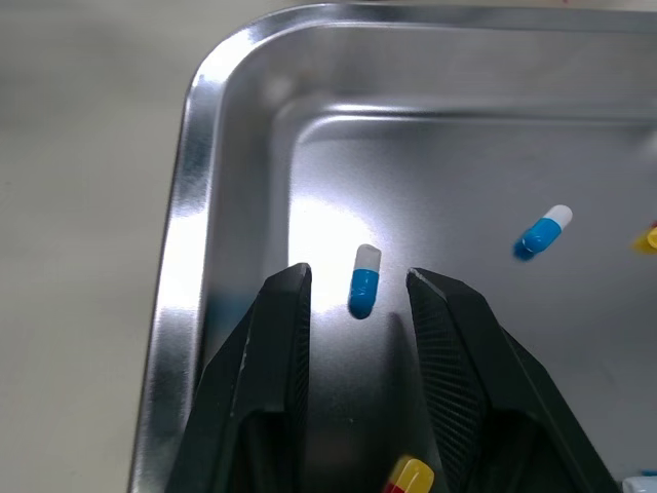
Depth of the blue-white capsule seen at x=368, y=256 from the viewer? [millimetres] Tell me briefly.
Roughly 126 mm from the viewpoint.

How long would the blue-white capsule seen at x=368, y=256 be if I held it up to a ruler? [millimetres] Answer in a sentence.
I make the blue-white capsule seen at x=368, y=256 about 24 mm.

